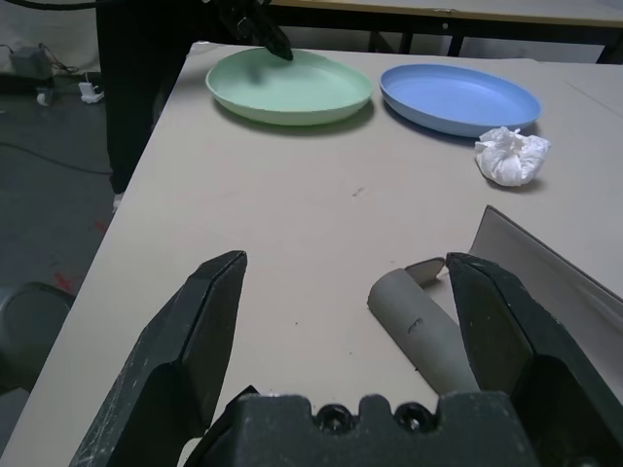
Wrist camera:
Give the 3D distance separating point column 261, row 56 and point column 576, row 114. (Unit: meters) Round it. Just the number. 0.42
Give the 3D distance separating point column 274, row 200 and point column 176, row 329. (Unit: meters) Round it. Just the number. 0.22
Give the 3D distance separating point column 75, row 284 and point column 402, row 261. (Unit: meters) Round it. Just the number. 1.12
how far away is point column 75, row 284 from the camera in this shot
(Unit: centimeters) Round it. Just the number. 110
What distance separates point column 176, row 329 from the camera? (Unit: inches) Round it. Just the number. 3
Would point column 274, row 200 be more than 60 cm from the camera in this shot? no
